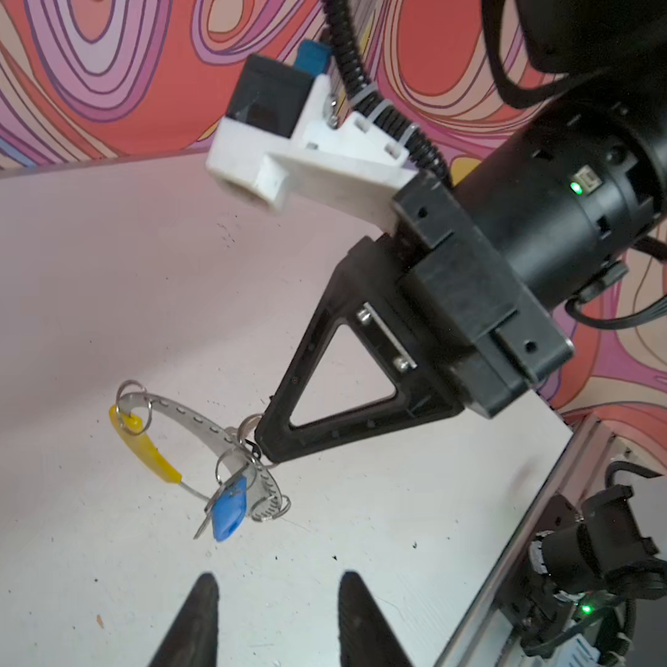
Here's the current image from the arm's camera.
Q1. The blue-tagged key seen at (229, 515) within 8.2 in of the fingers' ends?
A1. yes

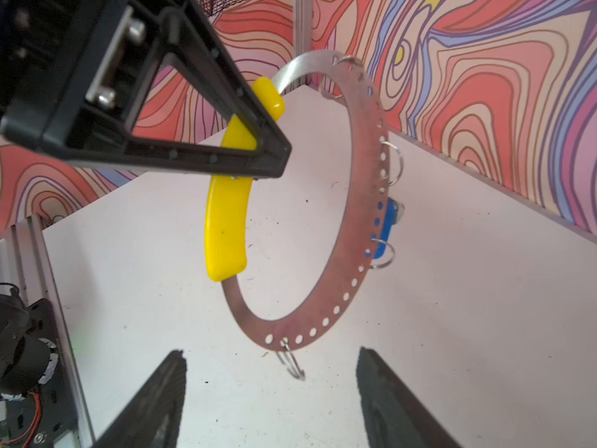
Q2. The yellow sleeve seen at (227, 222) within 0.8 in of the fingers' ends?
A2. no

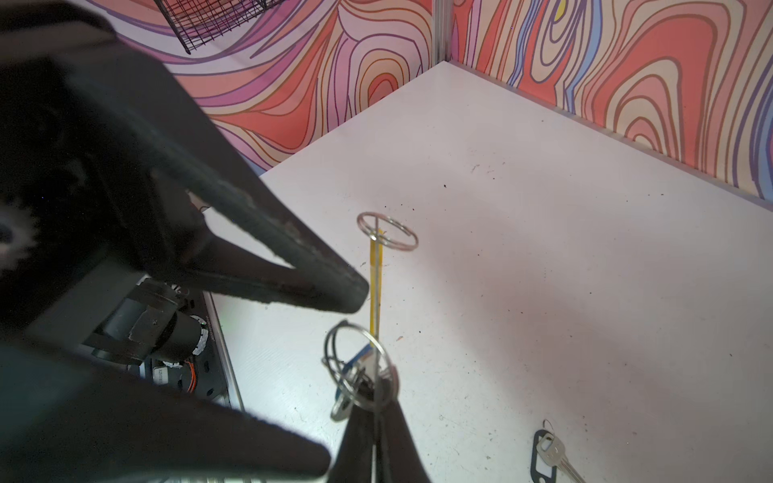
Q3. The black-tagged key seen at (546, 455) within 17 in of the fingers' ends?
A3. yes

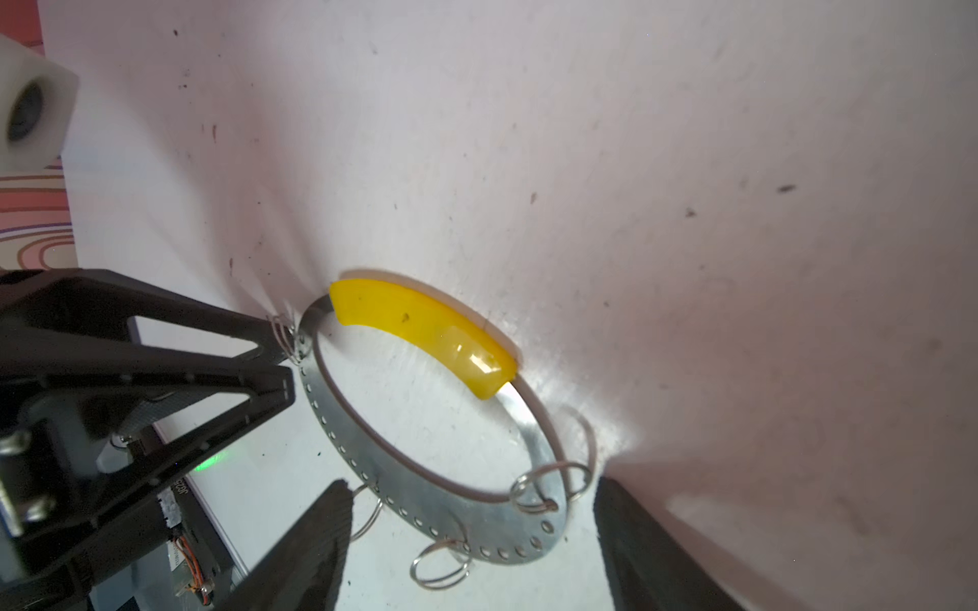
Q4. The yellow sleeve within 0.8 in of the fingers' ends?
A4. no

